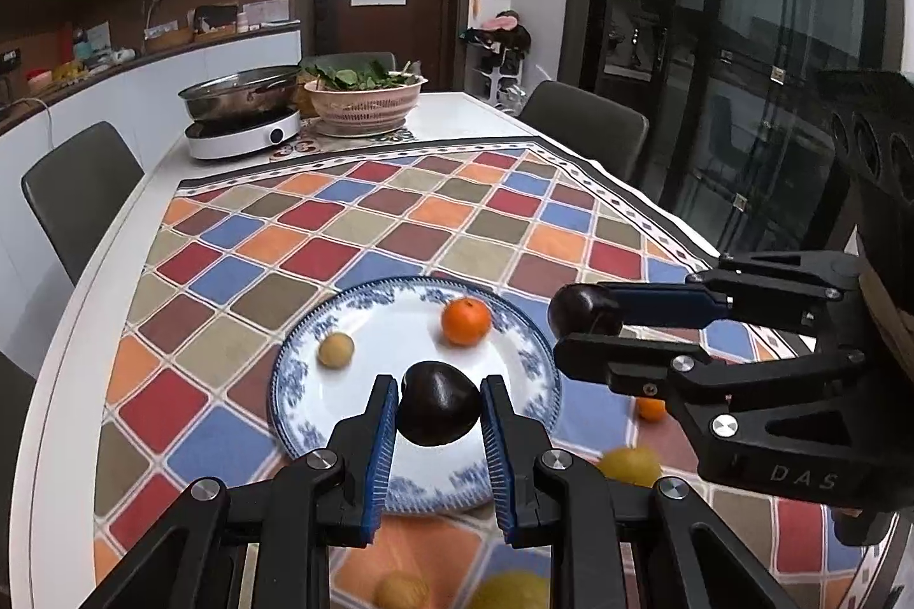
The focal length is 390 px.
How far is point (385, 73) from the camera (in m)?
0.778
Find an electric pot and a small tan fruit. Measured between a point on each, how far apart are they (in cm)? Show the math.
Electric pot: pixel (242, 116), depth ≈ 61.7 cm
Small tan fruit: pixel (336, 350), depth ≈ 28.7 cm
Difference across the image ≈ 46.7 cm
Depth difference = 61.7 - 28.7 = 33.0 cm
Distance = √(difference across the image² + depth difference²) = √(46.7² + 33.0²) = 57.2 cm
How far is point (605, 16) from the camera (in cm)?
148.1
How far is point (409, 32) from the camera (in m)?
2.012
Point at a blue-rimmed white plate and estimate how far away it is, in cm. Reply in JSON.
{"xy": [316, 431], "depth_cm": 24.5}
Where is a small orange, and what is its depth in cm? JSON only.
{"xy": [653, 410], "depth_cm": 25.4}
